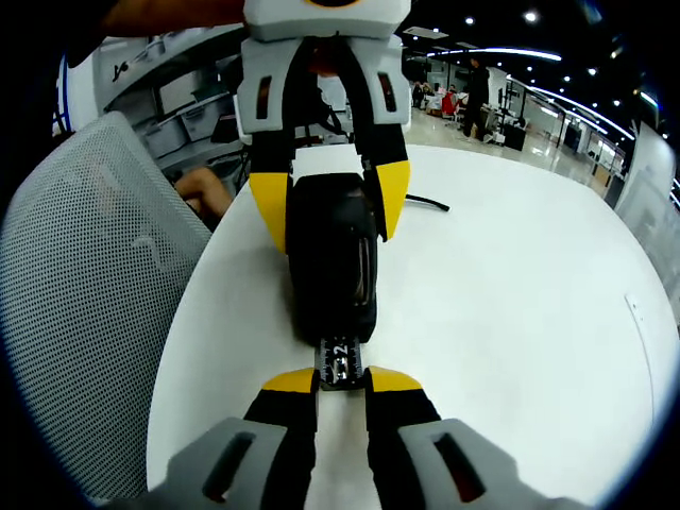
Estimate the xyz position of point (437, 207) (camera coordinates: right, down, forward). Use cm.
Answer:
(11.4, -6.7, 25.2)

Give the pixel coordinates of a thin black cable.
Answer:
(442, 206)

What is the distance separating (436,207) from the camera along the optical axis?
0.252 metres

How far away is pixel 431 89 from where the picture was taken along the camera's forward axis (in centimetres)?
394.4

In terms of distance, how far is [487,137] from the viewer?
3.053m

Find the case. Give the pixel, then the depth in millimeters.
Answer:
(332, 267), 107 millimeters

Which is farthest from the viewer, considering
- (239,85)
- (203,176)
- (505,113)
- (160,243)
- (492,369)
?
(505,113)

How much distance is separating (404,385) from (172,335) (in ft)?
0.586

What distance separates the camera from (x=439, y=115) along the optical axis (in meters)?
3.925

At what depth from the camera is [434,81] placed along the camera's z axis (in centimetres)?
388.0

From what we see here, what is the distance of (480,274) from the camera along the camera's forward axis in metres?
0.177

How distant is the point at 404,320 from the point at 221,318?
5.48 inches

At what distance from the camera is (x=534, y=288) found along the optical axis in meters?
0.161

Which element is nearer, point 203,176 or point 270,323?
point 270,323

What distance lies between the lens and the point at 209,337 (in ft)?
0.467

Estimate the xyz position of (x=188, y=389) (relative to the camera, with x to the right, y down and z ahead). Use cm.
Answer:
(-11.0, 9.0, 11.1)

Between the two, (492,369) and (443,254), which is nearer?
(492,369)

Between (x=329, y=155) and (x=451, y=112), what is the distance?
4926 mm

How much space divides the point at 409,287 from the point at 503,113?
4979 millimetres
